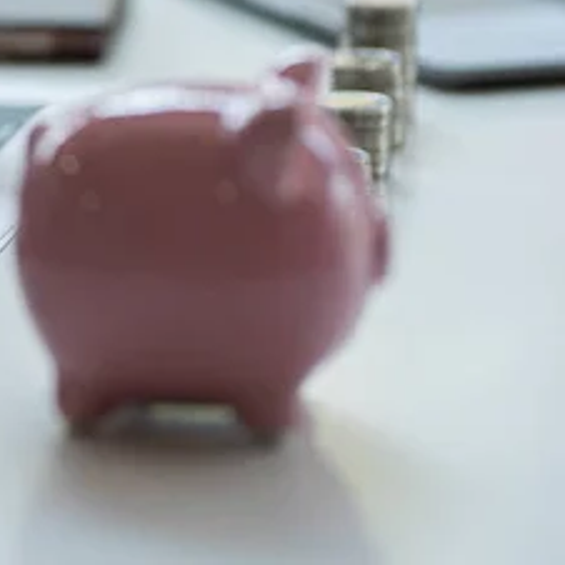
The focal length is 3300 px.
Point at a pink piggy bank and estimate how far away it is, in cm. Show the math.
Position in the image: (198, 243)
Endpoints: (43, 328), (358, 163)
Size in pixels = sqrt((358 - 43)^2 + (328 - 163)^2) = 356 px
Real size ≈ 8.7 cm
Distance = focal length * real size / size in pixels = 3300 * 8.7 / 356 = 80.6 cm
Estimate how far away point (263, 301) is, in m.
0.807
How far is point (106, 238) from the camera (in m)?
0.810
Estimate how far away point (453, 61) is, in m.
1.275
